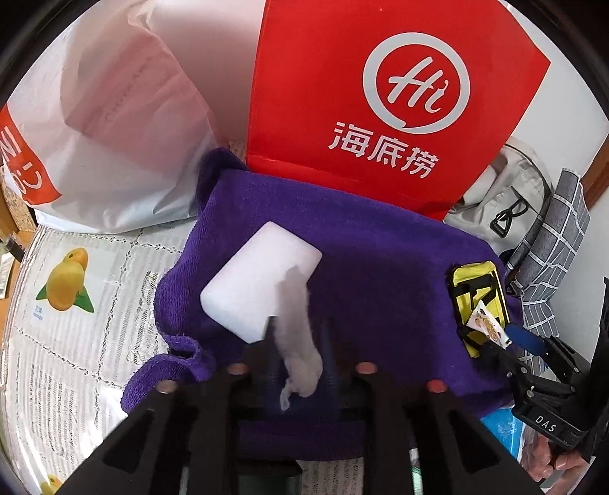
Q1. Order the spot at pixel (227, 393) and the spot at pixel (433, 364) by distance to the camera: which is closest?
A1. The spot at pixel (227, 393)

Q2. I'd like the distance from the camera to the spot at pixel (432, 376). A rough figure will do.
A2. Approx. 17 cm

Q3. How far back from the lens is the spot at pixel (464, 195)? A rough figure will do.
A3. Approx. 22 cm

Q4. Along the viewing direction, how far away is the spot at pixel (245, 255)? A rough figure will do.
A4. Approx. 15 cm

Q5. For this image, determine the depth of the spot at pixel (213, 154). A rough figure will do.
A5. Approx. 17 cm

Q6. I'm checking: the spot at pixel (414, 179) further than 7.8 cm from the camera?
A6. Yep

Q7. What is the true 3D distance from the spot at pixel (464, 195) to the spot at pixel (432, 376)? A rough figure will do.
A7. Approx. 21 cm

